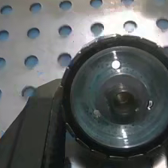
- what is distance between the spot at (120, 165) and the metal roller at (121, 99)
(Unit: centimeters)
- 2.6 cm
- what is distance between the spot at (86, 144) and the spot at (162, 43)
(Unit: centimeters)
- 5.6 cm
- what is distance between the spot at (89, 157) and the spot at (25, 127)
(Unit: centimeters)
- 3.5 cm
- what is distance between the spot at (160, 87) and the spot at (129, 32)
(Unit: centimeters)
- 4.3 cm
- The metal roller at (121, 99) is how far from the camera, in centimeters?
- 9.2 cm
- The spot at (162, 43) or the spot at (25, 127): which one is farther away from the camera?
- the spot at (162, 43)
